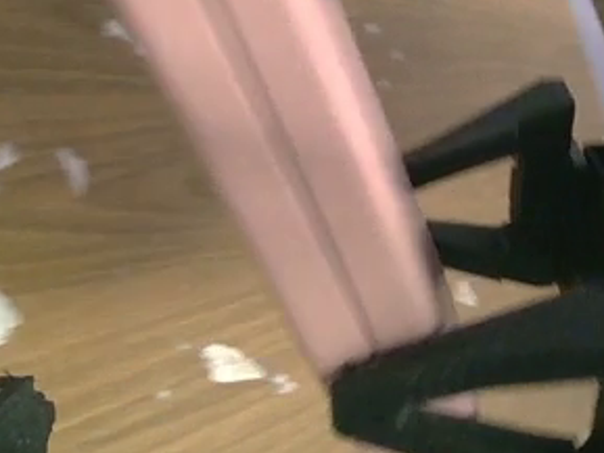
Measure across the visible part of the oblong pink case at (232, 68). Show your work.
True span ≈ 3.4 cm
Edges: (172, 97), (344, 17)
Span in pixels = √((344 - 172)² + (97 - 17)²) = 190 px
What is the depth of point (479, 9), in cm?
56.5
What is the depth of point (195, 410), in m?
0.270
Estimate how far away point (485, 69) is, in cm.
54.1
